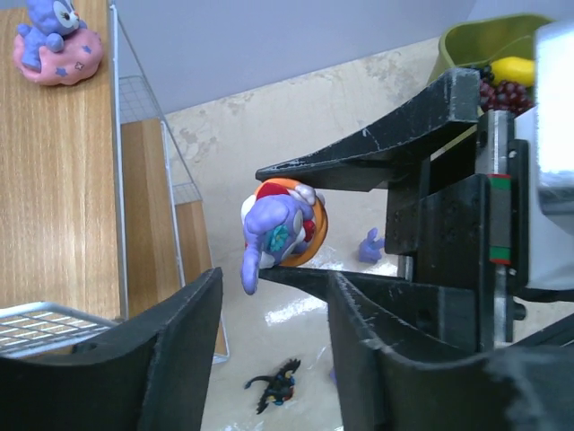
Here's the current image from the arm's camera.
the small purple plastic bunny figurine at (55, 18) lateral offset from the gripper axis (centimeters; count left as positive): 14.8
remaining stroke from the fingertips to the small purple plastic bunny figurine at (55, 18) (centimeters): 17.1
fingertip-to-black insect-like toy at (280, 391) distance (centimeters): 42.3
